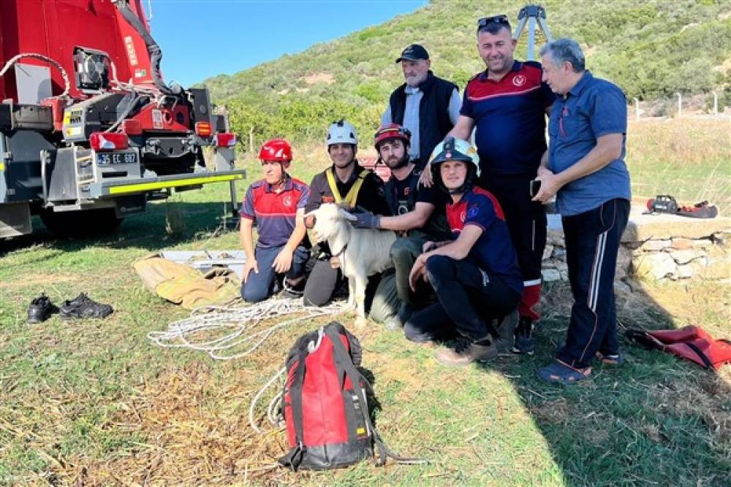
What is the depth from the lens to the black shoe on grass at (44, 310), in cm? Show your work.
Edges: (26, 321), (52, 301)
Actual span parallel to the image plane ≈ 26.0 cm
Span in pixels = √((52 - 26)² + (321 - 301)²) = 33 px
Focal length ≈ 540 px
Distance = focal length · actual span / span in pixels = 540 · 26.0 / 33 = 425.5 cm
